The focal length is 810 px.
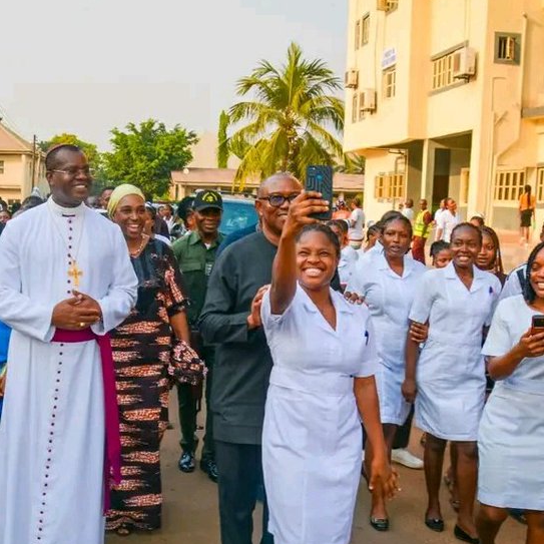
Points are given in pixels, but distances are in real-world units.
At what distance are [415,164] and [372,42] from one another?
15.5ft

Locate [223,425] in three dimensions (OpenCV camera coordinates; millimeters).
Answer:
(-215, 685, 3632)

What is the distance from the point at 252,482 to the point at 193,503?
164 centimetres

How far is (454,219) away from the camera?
62.8 ft

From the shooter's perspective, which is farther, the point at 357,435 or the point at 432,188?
the point at 432,188

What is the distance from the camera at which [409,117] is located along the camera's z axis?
2567cm

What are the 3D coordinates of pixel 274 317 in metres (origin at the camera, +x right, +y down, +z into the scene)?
(0.01, 0.17, 3.04)

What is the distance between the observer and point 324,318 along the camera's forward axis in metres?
3.18

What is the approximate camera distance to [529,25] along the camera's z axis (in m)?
21.6

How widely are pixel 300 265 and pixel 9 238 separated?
153cm

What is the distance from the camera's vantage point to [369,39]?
29.6 meters

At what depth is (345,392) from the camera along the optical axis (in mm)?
3165

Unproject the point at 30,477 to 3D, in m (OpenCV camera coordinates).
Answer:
(-1.17, 0.99, 3.95)

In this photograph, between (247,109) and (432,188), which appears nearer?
(432,188)

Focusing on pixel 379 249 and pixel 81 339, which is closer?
pixel 81 339

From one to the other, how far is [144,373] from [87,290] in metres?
0.89

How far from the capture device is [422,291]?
16.5ft

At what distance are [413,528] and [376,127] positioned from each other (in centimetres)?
2479

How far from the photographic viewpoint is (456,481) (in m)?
5.17

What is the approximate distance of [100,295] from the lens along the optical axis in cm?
412

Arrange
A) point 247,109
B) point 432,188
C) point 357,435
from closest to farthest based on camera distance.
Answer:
1. point 357,435
2. point 432,188
3. point 247,109

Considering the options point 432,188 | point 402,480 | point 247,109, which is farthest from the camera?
point 247,109

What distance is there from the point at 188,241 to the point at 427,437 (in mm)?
2556
